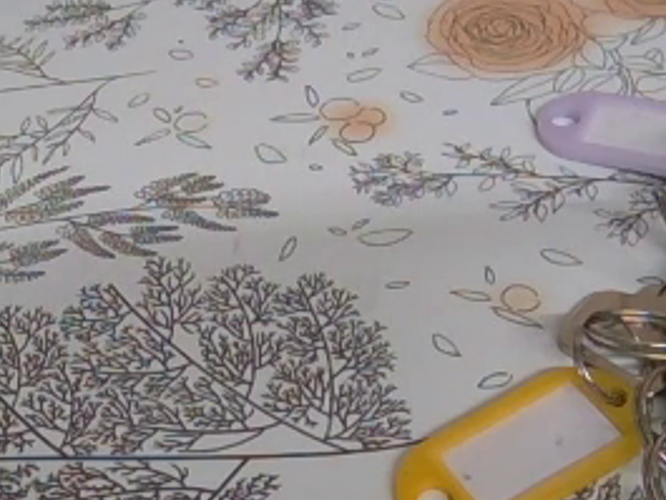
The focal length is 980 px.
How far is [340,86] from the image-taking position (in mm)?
258

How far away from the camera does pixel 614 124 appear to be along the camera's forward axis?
9.42 inches

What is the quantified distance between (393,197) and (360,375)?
0.167 ft

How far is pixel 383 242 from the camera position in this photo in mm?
219

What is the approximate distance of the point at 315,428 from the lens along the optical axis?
18.6 cm

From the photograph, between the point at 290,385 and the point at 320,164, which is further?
the point at 320,164

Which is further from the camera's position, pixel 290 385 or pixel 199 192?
pixel 199 192

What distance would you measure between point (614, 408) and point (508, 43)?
114 mm

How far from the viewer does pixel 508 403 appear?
0.620 feet

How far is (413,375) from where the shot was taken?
19.4cm

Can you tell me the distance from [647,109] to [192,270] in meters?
0.11

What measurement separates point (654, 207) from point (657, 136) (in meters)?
0.02

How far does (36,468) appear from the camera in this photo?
0.18 metres

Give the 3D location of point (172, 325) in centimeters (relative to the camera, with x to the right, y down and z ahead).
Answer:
(-3.4, 1.6, 20.4)

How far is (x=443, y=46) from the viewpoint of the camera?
268 millimetres

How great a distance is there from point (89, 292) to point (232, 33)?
97 millimetres

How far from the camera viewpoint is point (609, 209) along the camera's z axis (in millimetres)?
224

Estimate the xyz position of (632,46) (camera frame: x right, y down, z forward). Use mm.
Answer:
(72, -49, 264)

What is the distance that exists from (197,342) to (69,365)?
2.7 centimetres

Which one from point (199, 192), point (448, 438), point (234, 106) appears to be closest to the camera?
point (448, 438)

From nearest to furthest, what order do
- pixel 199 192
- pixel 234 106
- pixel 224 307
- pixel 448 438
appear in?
pixel 448 438, pixel 224 307, pixel 199 192, pixel 234 106

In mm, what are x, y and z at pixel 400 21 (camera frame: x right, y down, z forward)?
(17, -60, 276)
